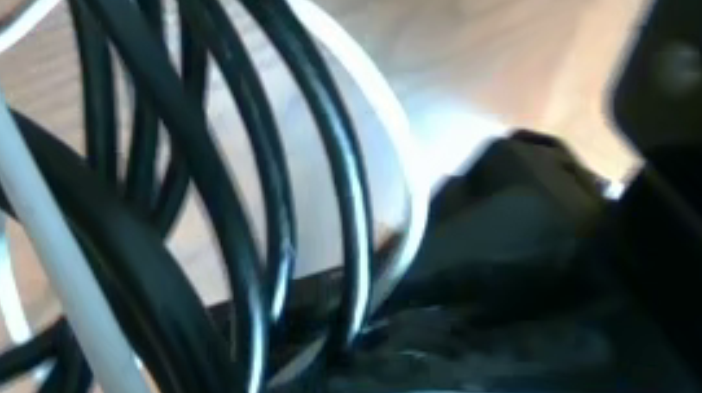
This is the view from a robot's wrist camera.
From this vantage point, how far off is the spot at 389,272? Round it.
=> 0.16 m.
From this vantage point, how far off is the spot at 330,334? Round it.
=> 0.15 m.
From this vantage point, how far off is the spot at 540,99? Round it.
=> 0.88 m.
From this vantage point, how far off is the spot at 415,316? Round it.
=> 0.16 m.
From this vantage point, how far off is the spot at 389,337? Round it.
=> 0.15 m.
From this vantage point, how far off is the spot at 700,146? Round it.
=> 0.15 m.
